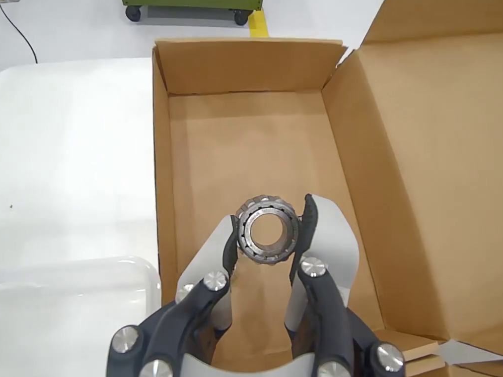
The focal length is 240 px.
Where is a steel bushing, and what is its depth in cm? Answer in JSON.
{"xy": [264, 204], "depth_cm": 12.0}
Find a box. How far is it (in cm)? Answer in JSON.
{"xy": [443, 139], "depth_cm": 21.5}
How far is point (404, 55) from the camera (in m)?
0.245
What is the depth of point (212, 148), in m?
0.268
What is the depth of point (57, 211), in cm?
23.5
